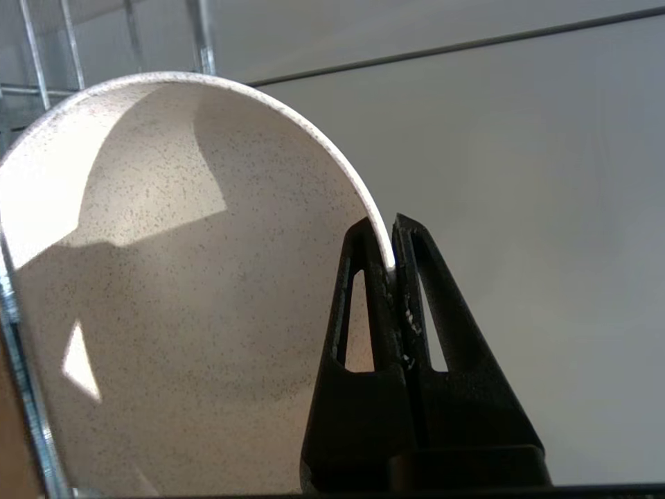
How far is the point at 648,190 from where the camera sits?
171 mm

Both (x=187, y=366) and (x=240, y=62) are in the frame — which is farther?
(x=240, y=62)

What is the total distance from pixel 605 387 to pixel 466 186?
4.36 inches

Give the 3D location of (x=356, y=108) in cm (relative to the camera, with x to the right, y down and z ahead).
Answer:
(1.2, -7.0, 22.6)

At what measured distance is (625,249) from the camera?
18.0cm

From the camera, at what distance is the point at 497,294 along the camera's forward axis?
0.695ft

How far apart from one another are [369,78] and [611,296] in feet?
0.49

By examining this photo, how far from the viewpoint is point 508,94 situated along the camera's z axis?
7.48 inches

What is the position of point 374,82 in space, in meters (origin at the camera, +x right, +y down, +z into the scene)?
(0.020, -0.081, 0.218)

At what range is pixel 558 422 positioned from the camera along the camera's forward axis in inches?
8.29

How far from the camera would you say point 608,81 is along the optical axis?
0.560 ft

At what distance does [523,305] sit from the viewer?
207 mm

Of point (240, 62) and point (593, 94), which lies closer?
point (593, 94)

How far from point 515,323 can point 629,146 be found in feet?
0.30

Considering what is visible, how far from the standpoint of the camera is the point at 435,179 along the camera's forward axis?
215 mm

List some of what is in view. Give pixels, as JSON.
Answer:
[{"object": "off-white speckled bowl", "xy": [176, 264]}]

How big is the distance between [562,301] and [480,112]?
0.09 metres
